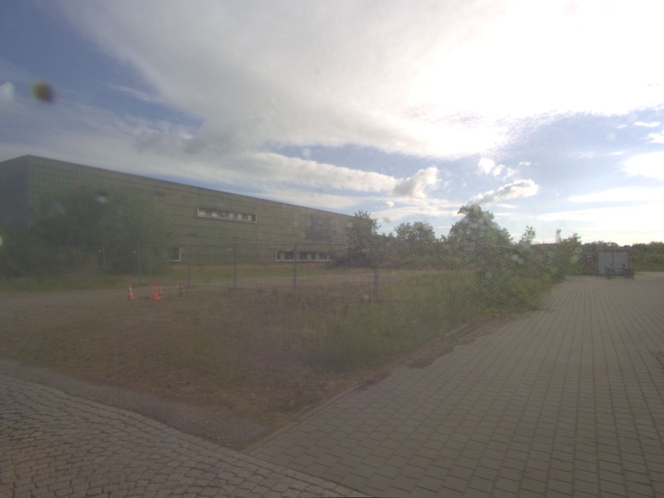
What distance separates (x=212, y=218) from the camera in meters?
55.4

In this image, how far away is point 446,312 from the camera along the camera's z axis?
9.73 meters

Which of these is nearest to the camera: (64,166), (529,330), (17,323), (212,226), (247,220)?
(529,330)

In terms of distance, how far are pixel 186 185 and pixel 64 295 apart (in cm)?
3742

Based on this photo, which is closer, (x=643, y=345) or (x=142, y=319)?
(x=643, y=345)

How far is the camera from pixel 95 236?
27.5 m

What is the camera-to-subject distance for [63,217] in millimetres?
30147

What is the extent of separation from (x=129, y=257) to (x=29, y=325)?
21.8 metres

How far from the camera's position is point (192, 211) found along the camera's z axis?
5279 centimetres

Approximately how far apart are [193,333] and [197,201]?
47937 millimetres

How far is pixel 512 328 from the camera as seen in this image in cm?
878

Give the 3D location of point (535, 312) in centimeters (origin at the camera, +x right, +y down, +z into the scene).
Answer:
(582, 173, 1130)

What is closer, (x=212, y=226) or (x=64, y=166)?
(x=64, y=166)

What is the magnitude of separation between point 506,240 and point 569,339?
202ft

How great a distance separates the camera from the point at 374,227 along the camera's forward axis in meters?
57.6

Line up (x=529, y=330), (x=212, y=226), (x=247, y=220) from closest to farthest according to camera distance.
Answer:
1. (x=529, y=330)
2. (x=212, y=226)
3. (x=247, y=220)

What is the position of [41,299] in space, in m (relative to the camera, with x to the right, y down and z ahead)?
(-10.35, 1.73, 15.08)

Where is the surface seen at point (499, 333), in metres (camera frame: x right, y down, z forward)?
(3.44, 1.65, 8.15)

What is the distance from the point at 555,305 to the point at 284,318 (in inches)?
350

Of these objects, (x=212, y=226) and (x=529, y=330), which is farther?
(x=212, y=226)

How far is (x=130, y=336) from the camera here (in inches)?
324

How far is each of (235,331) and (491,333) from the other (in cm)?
525

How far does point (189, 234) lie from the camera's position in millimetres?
52330
